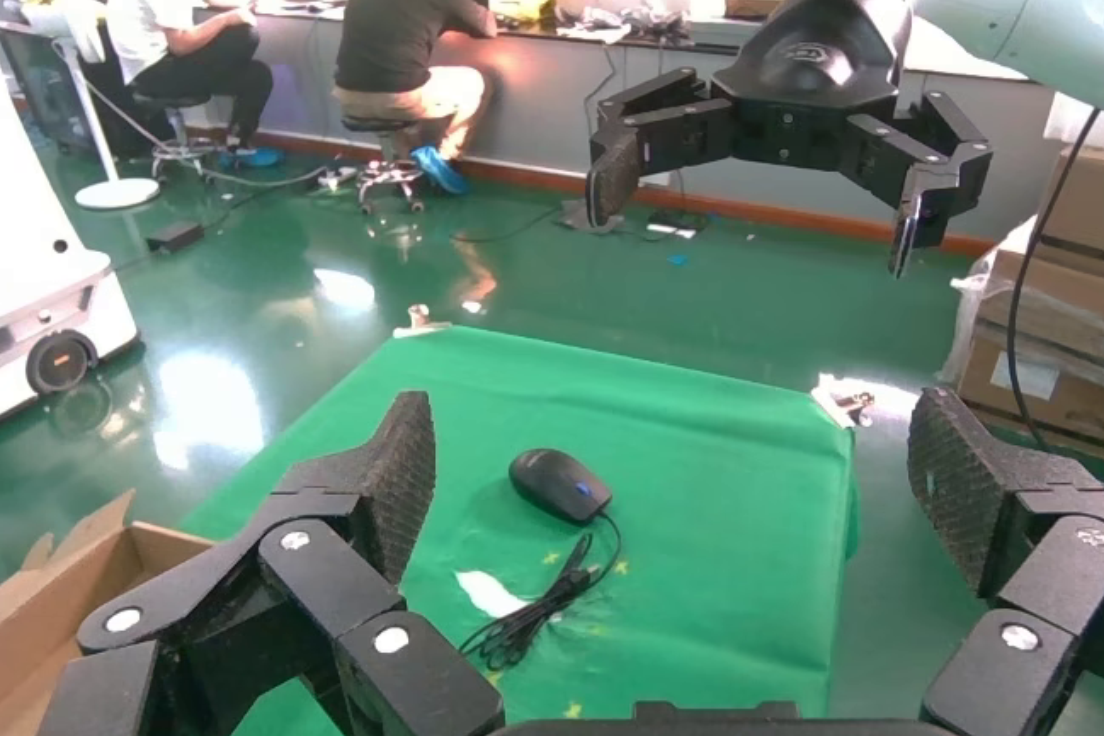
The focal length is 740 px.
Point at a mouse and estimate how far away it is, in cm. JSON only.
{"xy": [553, 481], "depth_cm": 70.5}
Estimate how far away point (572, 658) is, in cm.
57.6
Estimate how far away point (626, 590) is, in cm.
63.4
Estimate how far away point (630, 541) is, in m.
0.681
